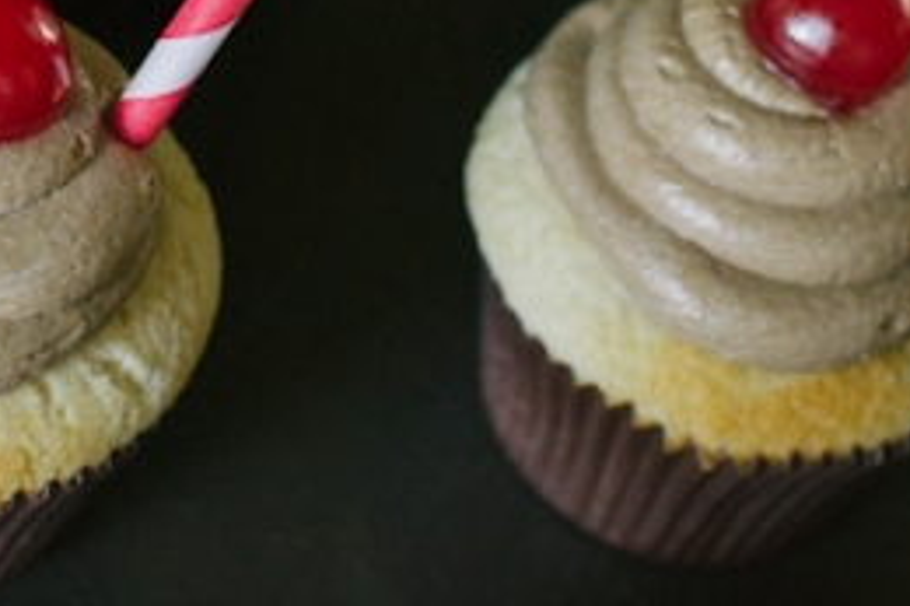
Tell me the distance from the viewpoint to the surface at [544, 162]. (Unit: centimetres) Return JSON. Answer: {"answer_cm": 43}
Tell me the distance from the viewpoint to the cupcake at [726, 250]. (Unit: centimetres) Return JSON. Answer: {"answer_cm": 41}
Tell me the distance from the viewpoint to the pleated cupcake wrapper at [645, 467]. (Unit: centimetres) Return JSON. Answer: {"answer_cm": 43}
